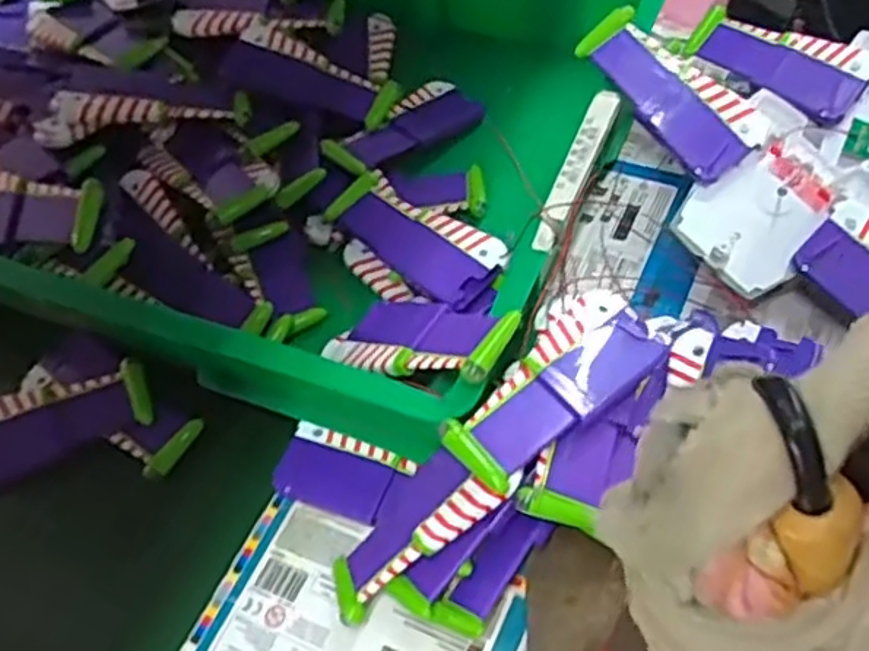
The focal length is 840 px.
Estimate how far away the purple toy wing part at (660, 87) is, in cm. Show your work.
Opposite edges: (603, 20), (741, 164)
Real size ≈ 12.1 cm
Size in pixels = √((741 - 603)² + (164 - 20)²) = 199 px
Distance = focal length · real size / size in pixels = 840 · 12.1 / 199 = 51.1 cm
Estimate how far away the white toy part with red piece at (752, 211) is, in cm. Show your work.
Opposite edges: (702, 262), (810, 154)
Real size ≈ 9.1 cm
Size in pixels = √((810 - 702)² + (262 - 154)²) = 153 px
Distance = focal length · real size / size in pixels = 840 · 9.1 / 153 = 50.0 cm
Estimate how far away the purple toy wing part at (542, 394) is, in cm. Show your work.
Opposite edges: (472, 475), (634, 314)
Real size ≈ 11.2 cm
Size in pixels = √((634 - 472)² + (475 - 314)²) = 228 px
Distance = focal length · real size / size in pixels = 840 · 11.2 / 228 = 41.3 cm
